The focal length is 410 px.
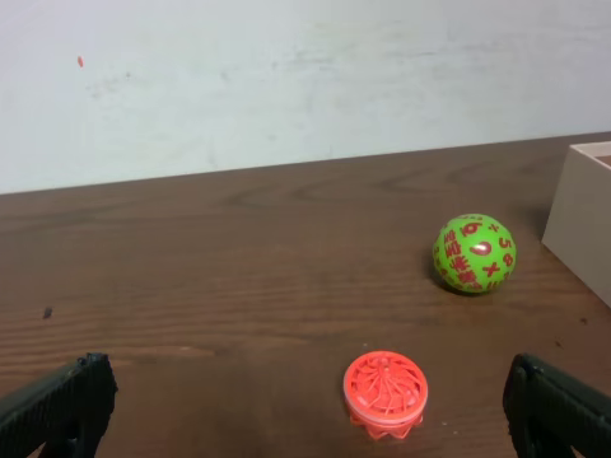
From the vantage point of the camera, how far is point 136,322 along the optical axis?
0.351 m

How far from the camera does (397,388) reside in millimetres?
256

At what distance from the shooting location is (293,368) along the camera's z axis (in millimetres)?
303

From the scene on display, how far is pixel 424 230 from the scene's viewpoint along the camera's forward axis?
0.446m

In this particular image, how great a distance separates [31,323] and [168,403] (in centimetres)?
16.9

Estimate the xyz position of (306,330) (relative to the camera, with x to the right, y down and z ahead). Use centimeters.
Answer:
(0.0, 8.2, 33.4)

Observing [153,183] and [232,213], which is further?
[153,183]

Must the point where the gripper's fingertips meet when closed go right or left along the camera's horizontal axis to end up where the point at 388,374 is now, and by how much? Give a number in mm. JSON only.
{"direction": "right", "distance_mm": 55}

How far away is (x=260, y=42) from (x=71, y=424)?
1.665ft

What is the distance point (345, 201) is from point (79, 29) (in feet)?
1.230

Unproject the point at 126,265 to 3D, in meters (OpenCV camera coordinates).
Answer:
(-0.184, 0.037, 0.423)

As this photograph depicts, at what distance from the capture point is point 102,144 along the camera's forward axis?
0.558 m

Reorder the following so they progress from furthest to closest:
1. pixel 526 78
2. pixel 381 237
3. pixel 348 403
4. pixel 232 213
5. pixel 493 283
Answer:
pixel 526 78 > pixel 232 213 > pixel 381 237 > pixel 493 283 > pixel 348 403

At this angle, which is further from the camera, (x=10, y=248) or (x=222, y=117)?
(x=222, y=117)

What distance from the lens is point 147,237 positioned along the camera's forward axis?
0.468 m

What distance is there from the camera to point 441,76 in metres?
0.561

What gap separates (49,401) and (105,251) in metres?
0.414

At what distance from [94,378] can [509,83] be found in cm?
63.7

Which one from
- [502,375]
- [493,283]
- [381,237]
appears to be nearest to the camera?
[502,375]

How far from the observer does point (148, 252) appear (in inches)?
17.34

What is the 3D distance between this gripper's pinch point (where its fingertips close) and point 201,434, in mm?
204

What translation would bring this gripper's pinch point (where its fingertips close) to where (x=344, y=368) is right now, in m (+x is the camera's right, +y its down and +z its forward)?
(0.030, 0.068, 0.205)

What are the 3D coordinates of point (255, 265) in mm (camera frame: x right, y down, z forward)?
(-50, 36, 412)

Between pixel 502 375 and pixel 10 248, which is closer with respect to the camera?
pixel 502 375

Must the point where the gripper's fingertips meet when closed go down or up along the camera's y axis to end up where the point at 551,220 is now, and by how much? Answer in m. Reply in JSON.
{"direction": "up", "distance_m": 0.042}

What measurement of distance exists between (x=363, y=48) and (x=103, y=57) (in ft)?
1.058

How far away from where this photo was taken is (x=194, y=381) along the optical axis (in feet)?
0.977
